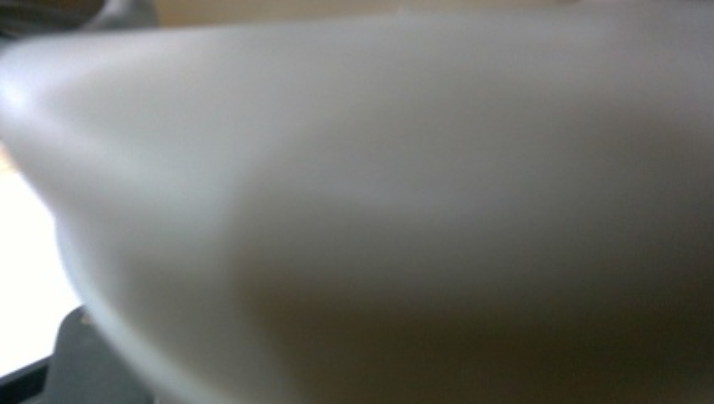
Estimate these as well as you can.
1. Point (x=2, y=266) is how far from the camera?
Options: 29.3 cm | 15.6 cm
15.6 cm
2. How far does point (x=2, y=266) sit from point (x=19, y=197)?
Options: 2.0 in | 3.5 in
2.0 in
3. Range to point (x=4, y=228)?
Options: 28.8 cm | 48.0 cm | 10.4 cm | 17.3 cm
17.3 cm
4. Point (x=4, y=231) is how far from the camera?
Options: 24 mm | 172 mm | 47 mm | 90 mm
172 mm
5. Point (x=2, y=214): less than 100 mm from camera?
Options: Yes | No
No
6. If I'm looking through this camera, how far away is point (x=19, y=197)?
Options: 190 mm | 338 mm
190 mm
